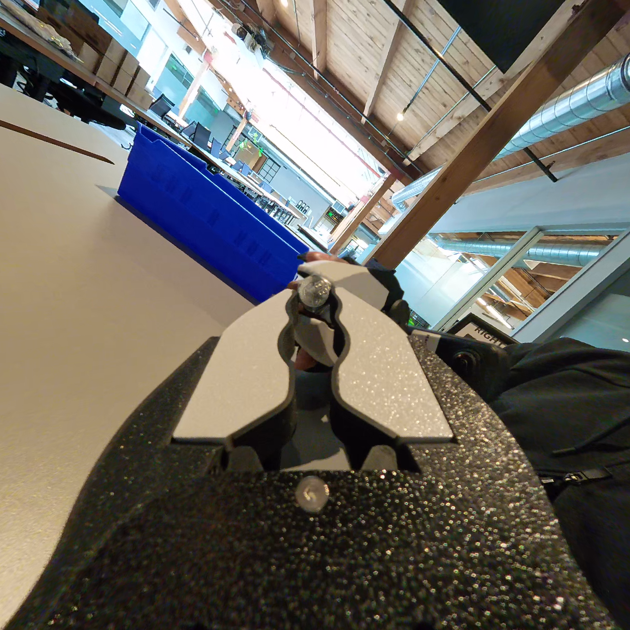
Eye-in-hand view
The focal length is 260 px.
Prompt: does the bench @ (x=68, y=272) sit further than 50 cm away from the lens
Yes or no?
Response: no

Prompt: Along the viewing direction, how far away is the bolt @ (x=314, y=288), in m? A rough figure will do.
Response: Around 0.13 m.

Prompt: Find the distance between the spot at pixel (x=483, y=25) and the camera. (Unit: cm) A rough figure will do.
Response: I'd say 159 cm.

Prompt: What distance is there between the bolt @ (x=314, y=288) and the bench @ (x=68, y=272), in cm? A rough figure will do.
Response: About 21 cm.

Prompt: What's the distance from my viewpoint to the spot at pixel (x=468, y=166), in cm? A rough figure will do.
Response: Maybe 161 cm.

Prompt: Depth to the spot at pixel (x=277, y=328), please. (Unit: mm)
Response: Maybe 99 mm.

